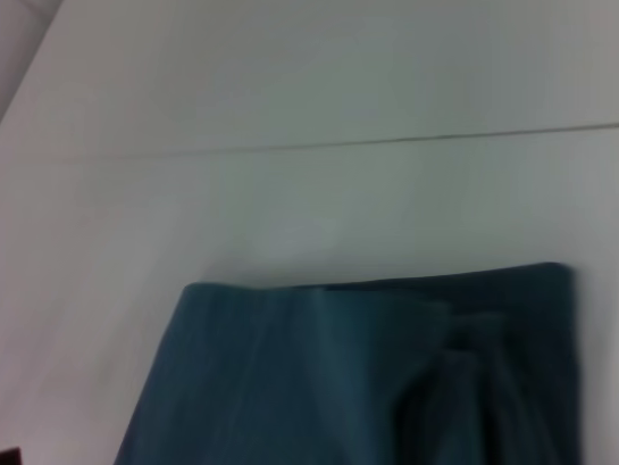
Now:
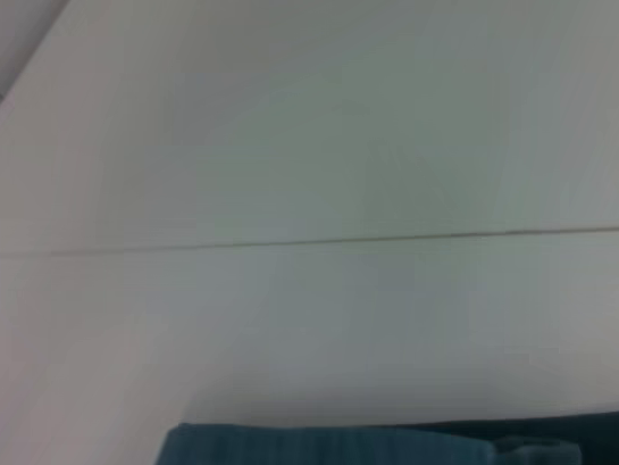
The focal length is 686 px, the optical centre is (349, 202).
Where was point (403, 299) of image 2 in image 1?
[357, 193]
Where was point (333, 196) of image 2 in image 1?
[312, 109]
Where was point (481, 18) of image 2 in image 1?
out of view
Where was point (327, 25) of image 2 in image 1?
out of view
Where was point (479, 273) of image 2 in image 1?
[413, 172]
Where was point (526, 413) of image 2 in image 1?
[432, 275]
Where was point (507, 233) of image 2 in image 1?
[437, 140]
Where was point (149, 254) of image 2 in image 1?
[171, 158]
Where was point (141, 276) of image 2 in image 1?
[165, 176]
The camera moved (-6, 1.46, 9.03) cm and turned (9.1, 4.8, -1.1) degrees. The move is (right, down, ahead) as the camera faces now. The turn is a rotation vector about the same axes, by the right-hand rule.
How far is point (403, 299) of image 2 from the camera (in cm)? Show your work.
In image 1: (357, 193)
Lens distortion: small
Without the rotation = (357, 193) rotated by (-9.1, -4.8, 1.1) degrees = (298, 302)
Disparity in x = 298 - 403 = -105 px
Pixels from centre = 298 - 349 = -51 px
Depth = (focal length · move right - pixels from centre · move ahead) / disparity = (686 · (-6) - (-51) · 9.03) / (-105) = (-4116 - (-460.53)) / (-105) = -3655.47 / (-105) = 34.8 cm
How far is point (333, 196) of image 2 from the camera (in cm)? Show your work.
In image 1: (312, 109)
Lens distortion: small
Without the rotation = (312, 109) rotated by (-9.1, -4.8, 1.1) degrees = (255, 217)
Disparity in x = 255 - 333 = -78 px
Pixels from centre = 255 - 349 = -94 px
Depth = (focal length · move right - pixels from centre · move ahead) / disparity = (686 · (-6) - (-94) · 9.03) / (-78) = (-4116 - (-848.82)) / (-78) = -3267.18 / (-78) = 41.9 cm
